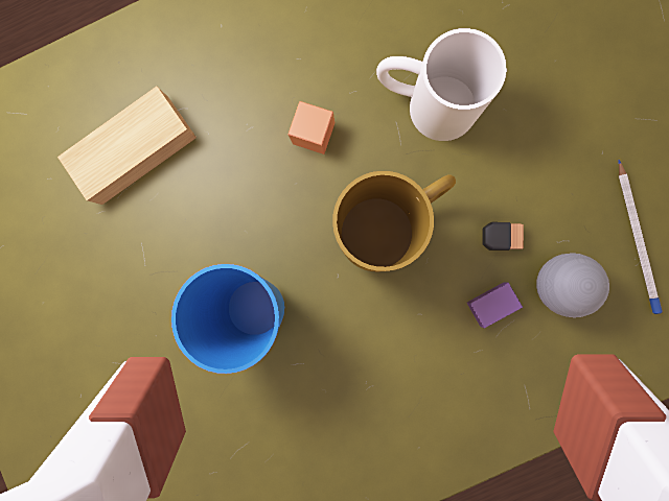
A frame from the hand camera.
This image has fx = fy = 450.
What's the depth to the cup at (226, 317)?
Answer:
Roughly 42 cm from the viewpoint.
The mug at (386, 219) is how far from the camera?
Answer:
Approximately 43 cm.
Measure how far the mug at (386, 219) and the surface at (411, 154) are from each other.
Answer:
Straight line: 7 cm.
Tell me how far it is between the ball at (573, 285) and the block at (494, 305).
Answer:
They're about 7 cm apart.
